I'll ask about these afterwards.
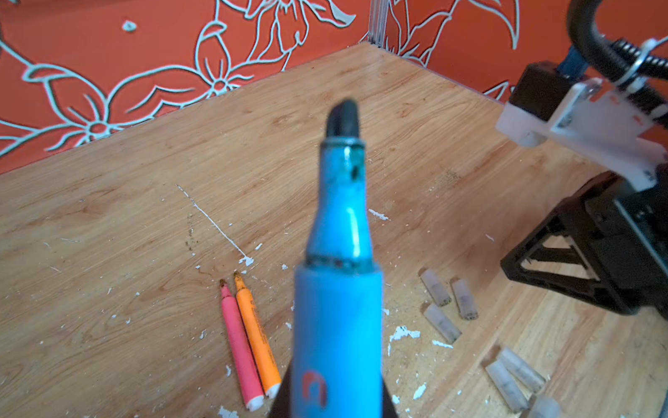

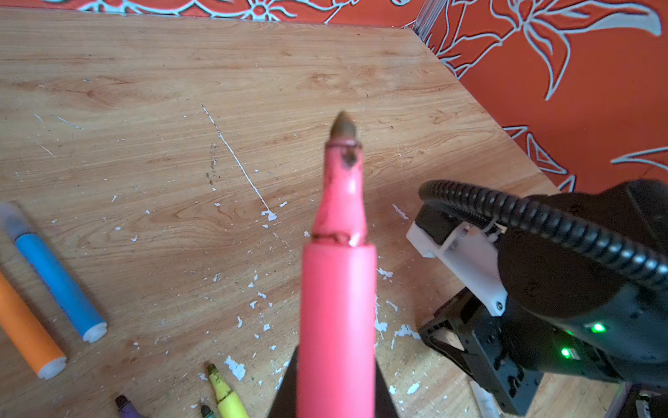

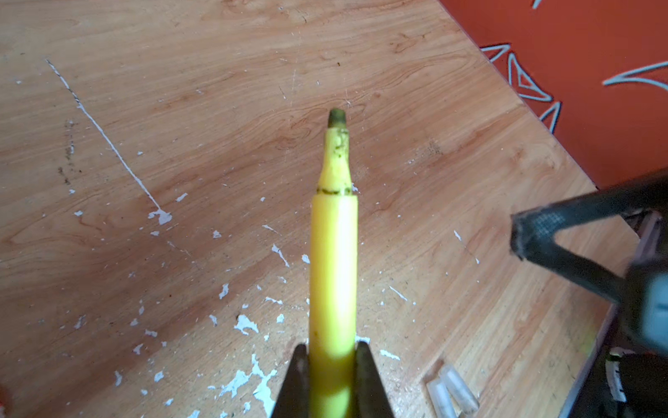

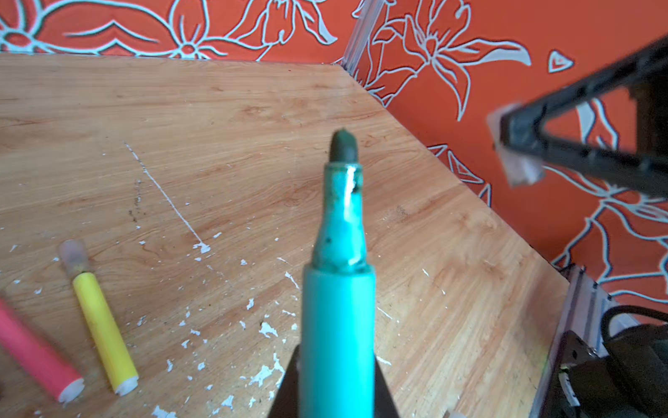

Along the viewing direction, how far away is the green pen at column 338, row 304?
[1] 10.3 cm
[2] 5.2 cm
[2]
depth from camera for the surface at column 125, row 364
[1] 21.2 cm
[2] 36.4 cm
[1]
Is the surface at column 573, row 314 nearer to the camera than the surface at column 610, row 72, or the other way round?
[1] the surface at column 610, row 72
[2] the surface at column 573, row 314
[1]
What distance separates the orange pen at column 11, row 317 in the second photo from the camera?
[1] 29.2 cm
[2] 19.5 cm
[2]
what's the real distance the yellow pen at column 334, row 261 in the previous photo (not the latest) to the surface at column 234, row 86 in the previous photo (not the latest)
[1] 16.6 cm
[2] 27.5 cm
[2]
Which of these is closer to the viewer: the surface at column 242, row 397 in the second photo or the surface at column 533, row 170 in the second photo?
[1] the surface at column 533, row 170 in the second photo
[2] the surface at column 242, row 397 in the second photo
[2]
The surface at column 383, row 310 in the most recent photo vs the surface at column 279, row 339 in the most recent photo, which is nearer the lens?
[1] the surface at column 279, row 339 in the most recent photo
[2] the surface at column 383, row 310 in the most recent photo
[1]
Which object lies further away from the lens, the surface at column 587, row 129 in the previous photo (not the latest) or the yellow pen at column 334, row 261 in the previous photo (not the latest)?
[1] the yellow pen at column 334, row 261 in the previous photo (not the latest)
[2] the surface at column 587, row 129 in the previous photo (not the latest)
[2]
